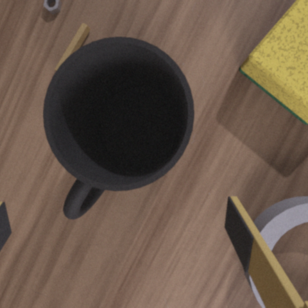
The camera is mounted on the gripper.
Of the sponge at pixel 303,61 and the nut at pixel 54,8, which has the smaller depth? sponge
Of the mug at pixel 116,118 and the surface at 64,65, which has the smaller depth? surface at 64,65
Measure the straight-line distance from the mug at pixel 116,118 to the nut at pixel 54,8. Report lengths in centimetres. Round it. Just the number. 11
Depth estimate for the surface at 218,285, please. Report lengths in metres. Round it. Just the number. 0.25
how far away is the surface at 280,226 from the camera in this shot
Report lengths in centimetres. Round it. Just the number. 22
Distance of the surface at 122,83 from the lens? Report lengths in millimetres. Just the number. 224
